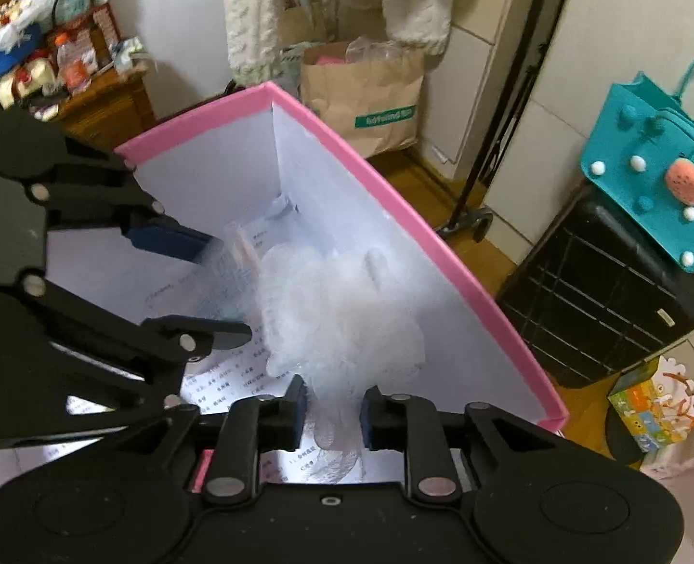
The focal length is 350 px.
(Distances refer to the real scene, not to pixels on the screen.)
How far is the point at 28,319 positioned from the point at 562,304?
808 mm

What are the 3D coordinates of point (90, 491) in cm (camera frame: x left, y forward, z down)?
(4.4, 4.2, 3.6)

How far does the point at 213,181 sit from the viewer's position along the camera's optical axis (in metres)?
0.202

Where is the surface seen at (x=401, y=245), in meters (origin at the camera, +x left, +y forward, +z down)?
(-0.023, 0.146, -0.015)

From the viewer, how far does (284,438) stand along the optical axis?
0.091m

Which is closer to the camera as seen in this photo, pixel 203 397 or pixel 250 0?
pixel 203 397

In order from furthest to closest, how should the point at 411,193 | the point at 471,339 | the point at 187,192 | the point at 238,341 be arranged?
the point at 411,193 > the point at 187,192 > the point at 238,341 > the point at 471,339

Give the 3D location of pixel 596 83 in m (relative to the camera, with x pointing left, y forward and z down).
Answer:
(-0.505, 0.508, -0.406)

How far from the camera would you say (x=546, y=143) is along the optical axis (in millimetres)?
702

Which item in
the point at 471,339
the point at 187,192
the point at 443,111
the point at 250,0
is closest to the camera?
the point at 471,339

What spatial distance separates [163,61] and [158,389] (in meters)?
1.343

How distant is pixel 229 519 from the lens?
0.151 feet

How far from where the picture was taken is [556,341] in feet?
2.400

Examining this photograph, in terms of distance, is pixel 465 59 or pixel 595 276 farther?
pixel 465 59

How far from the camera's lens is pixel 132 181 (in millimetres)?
140

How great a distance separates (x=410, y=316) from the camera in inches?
5.82

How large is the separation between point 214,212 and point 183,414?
0.169m

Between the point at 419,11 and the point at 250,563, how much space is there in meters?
1.031

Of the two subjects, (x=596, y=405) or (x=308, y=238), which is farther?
(x=596, y=405)

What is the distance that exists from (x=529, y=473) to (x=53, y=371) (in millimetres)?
116

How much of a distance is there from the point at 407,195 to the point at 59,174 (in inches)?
43.11

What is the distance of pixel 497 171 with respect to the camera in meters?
0.880

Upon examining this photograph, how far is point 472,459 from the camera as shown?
72 millimetres
